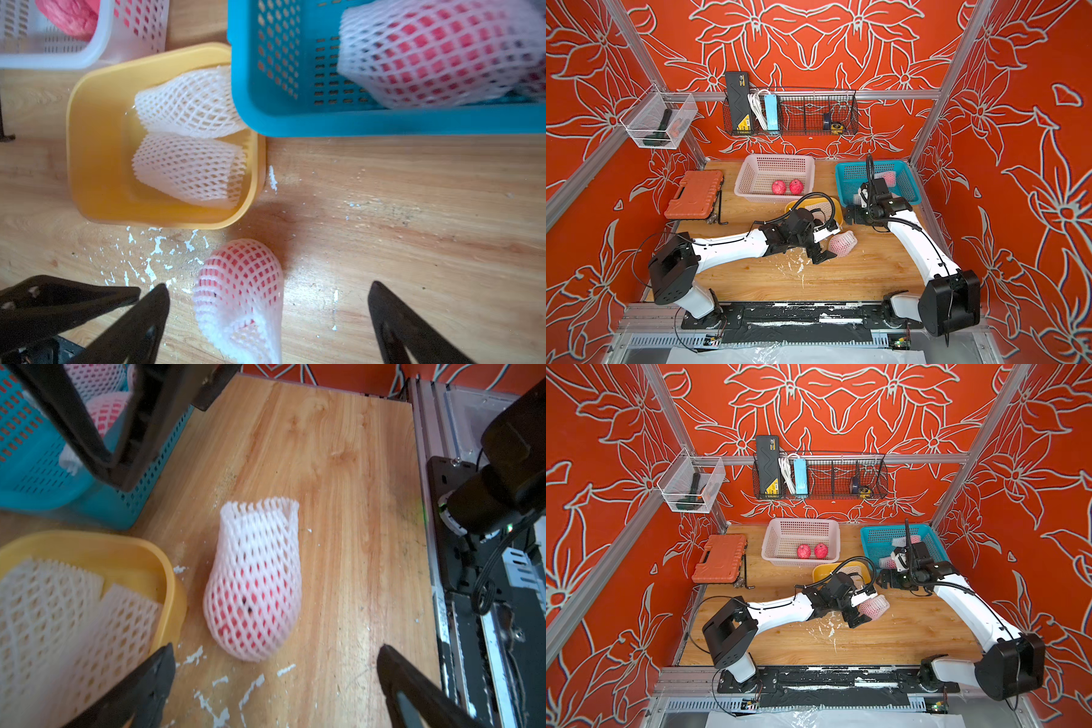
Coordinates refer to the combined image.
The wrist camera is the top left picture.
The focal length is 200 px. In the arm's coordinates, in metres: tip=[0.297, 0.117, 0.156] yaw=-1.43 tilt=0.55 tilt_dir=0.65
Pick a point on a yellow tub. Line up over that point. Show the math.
Yellow tub: pixel (92, 163)
Spot straight below the gripper: (307, 227)
Error right in the image ≈ -0.275 m
Error up in the image ≈ 0.067 m
Image right, in the arm's axes = (cos(yaw), sin(yaw)) = (cos(-1.43), sin(-1.43)) = (0.140, -0.990)
Image up, in the arm's axes = (-sin(yaw), cos(yaw)) = (0.990, 0.140)
Move = error right × image right + error up × image up = -0.275 × (0.140, -0.990) + 0.067 × (0.990, 0.140) = (0.028, 0.282) m
Goal = tip + move = (0.297, 0.117) + (0.028, 0.282) = (0.325, 0.399) m
Distance to move = √(0.028² + 0.282²) = 0.283 m
Lined up to begin with (within 0.02 m)? 0.283 ≥ 0.02, so no
